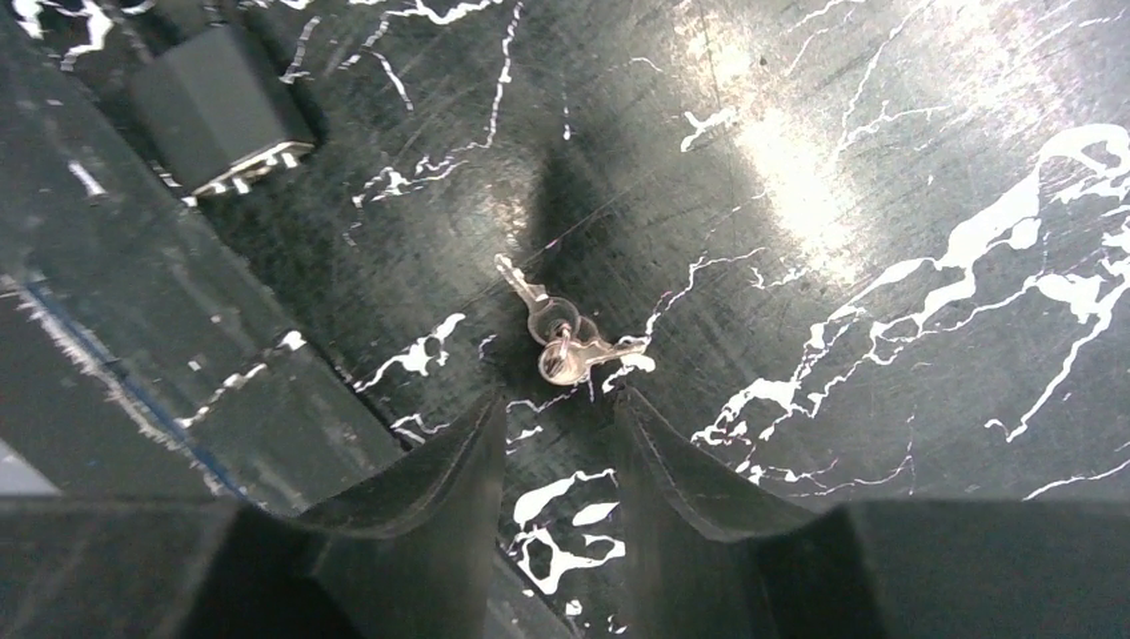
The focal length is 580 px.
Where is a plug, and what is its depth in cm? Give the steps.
Pixel: (220, 100)
Edge pixels: (157, 147), (278, 78)
Size in pixels = √((278 - 157)² + (147 - 78)²) = 139 px
Actual size ≈ 3.4 cm
Distance from the camera = focal length · actual size / size in pixels = 580 · 3.4 / 139 = 14.2 cm
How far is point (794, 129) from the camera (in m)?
0.151
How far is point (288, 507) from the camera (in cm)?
20.7
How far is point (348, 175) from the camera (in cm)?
16.4
